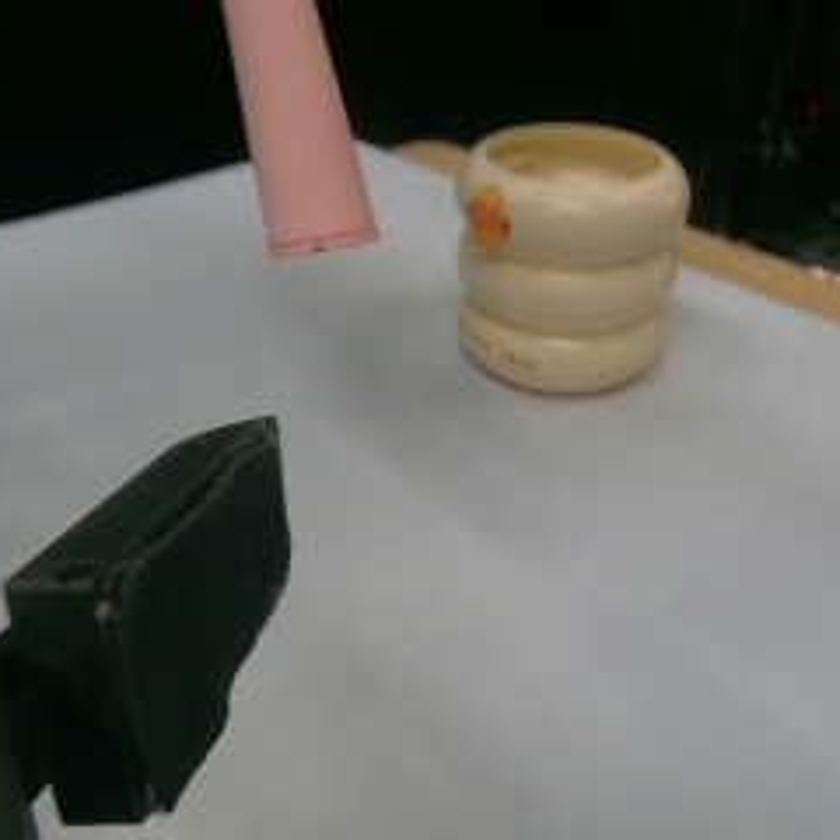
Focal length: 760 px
Estimate the camera's range to the cup. [cm] Round it. Digits only. 31
Grasp planning: width of the cup, in cm? Round it. Digits only. 10
